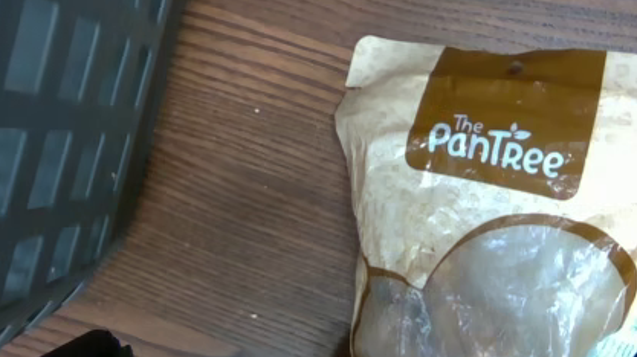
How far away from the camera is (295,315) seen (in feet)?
0.844

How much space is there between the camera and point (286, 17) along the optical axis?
251 millimetres

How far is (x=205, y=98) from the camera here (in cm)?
25.9

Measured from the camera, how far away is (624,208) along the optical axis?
176 millimetres

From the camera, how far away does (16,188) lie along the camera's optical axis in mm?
150

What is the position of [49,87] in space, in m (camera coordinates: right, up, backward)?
(-0.078, 0.026, -0.152)

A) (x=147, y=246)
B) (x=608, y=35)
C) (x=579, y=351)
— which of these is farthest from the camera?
(x=147, y=246)

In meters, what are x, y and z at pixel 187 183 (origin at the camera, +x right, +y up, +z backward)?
(-0.067, -0.003, -0.263)

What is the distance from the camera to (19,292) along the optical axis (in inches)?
6.68

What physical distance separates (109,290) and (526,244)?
21.3 cm

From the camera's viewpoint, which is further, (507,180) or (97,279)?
(97,279)

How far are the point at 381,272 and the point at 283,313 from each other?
76 millimetres

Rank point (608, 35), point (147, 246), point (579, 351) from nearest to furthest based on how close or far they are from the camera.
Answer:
point (579, 351) → point (608, 35) → point (147, 246)

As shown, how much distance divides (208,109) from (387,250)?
12.0cm

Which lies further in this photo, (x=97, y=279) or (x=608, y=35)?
(x=97, y=279)

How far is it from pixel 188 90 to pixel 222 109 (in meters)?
0.020

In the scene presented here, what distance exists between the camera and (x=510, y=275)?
18.6 cm

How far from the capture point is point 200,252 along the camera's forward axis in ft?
0.865

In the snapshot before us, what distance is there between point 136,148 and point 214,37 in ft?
0.227

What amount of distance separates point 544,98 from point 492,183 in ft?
0.131

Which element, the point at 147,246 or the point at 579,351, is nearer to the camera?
the point at 579,351

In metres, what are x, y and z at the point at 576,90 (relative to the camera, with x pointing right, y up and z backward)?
(0.102, 0.035, -0.188)

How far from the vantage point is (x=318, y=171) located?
252mm
